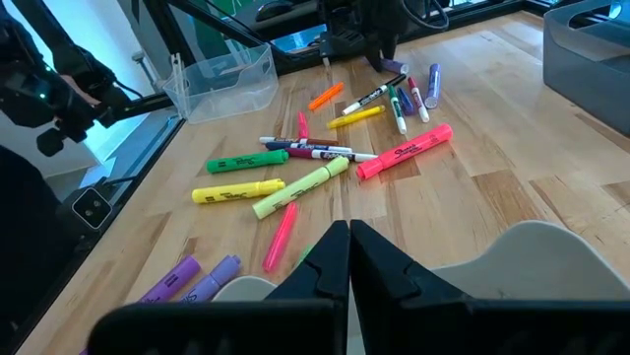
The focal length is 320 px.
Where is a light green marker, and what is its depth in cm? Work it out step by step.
Position in the image: (279, 200)
Edge pixels: (255, 212), (348, 161)
Size in pixels = sqrt((348 - 255)^2 + (212 - 161)^2) = 106 px
Physical size ≈ 12.1 cm
Distance from the camera = focal length * physical size / size in pixels = 320 * 12.1 / 106 = 36.5 cm
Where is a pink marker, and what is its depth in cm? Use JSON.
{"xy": [281, 238], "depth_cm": 31.0}
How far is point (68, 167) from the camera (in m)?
3.020
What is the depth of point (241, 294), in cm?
17.3
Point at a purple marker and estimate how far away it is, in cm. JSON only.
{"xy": [207, 287], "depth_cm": 27.7}
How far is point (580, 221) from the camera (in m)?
0.246
